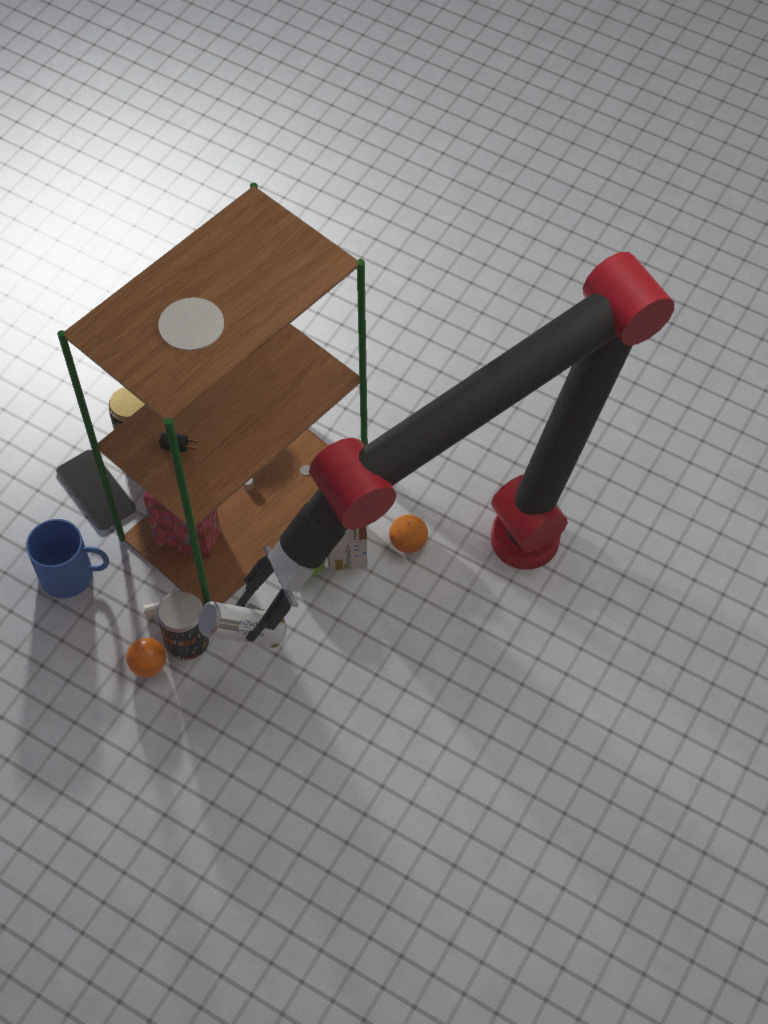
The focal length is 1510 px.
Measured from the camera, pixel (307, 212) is 2.98 m away.
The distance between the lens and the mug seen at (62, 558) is 2.57 m.
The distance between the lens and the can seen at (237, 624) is 2.25 m.
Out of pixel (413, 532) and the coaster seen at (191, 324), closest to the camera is the coaster seen at (191, 324).
